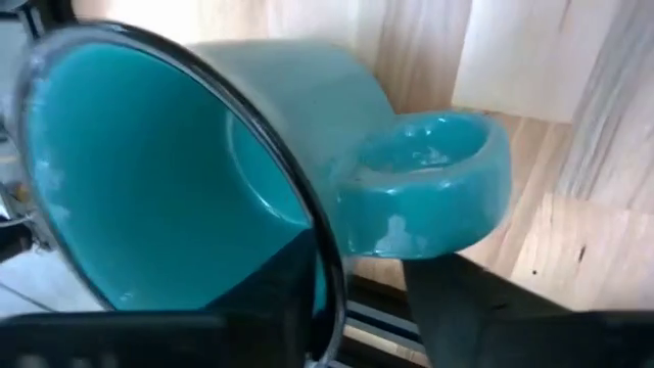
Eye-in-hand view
less depth (the handle near (439, 184) vs the teal mug near (154, 184)) = the handle
less depth (the spot at (332, 90) vs the spot at (144, 327)) = the spot at (144, 327)
less depth (the spot at (368, 97) vs the spot at (199, 75)) = the spot at (199, 75)
